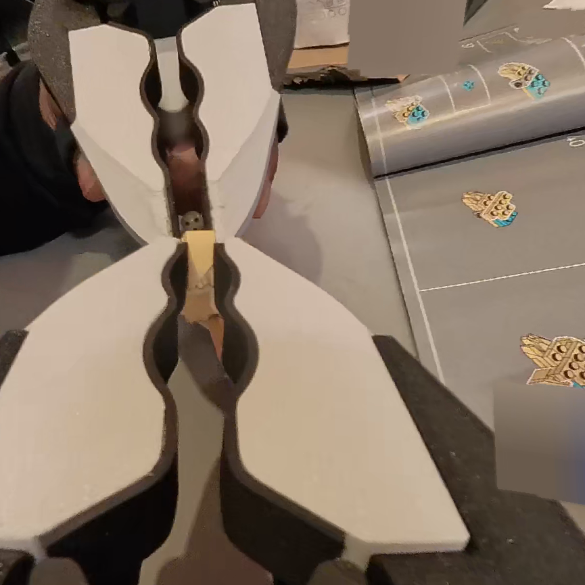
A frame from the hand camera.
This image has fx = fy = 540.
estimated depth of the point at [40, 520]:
6 centimeters
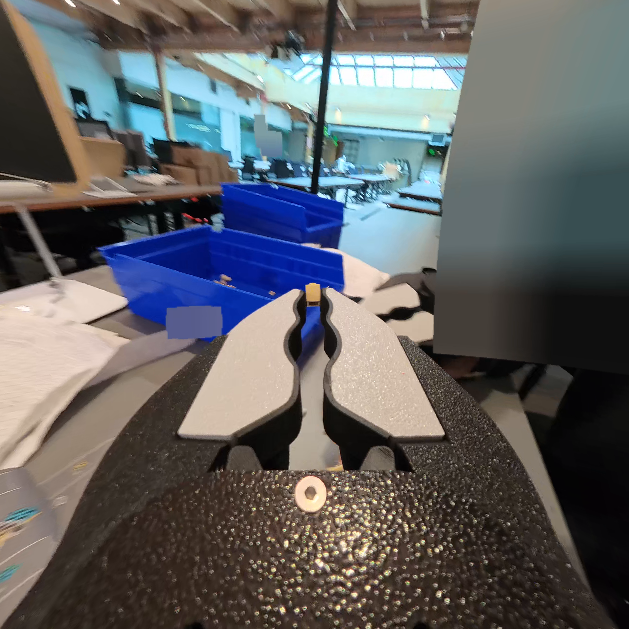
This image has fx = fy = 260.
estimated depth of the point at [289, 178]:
470 centimeters
